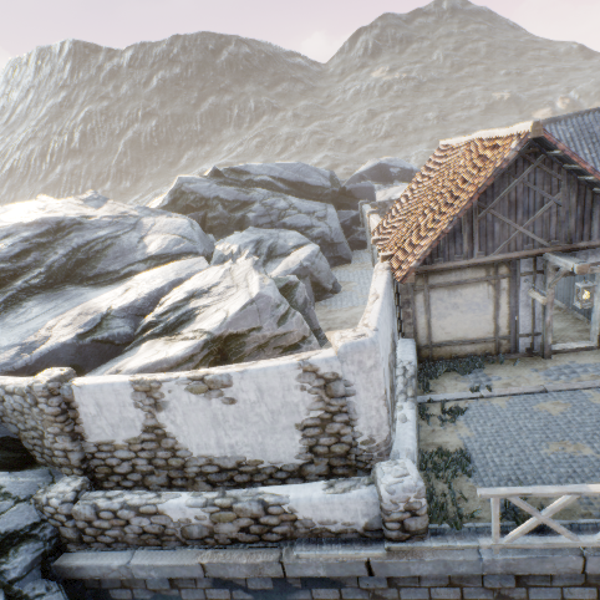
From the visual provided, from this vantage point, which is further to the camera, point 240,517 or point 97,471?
point 97,471

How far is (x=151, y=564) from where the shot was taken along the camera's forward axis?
22.4 feet

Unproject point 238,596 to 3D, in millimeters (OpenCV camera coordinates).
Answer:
(-1138, 5458, 7022)

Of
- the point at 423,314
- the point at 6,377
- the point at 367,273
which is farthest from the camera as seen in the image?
the point at 367,273

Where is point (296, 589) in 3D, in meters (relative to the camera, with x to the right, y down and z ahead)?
(-0.06, 5.15, 6.86)

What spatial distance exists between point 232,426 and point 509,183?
27.9 ft

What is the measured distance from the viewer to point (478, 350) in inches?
456

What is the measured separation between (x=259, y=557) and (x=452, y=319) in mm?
7837

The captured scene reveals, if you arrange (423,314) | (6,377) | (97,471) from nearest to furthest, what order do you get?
(97,471)
(6,377)
(423,314)

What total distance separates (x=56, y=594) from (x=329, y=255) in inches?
832

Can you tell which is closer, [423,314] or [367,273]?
[423,314]

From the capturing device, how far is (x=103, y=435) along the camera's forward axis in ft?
24.9

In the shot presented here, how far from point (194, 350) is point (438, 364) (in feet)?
22.2

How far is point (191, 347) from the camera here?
397 inches

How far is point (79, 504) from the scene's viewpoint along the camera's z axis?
711 cm

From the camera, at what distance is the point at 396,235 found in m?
13.4

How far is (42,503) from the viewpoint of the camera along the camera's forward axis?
7130 mm

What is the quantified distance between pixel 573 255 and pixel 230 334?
29.6ft

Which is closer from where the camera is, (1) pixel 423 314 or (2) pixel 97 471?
(2) pixel 97 471

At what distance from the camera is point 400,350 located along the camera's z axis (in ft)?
36.2

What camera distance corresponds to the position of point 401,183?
35362mm

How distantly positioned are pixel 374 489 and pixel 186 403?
3.61 metres

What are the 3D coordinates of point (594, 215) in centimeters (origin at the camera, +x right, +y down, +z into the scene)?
(696, -197, 998)
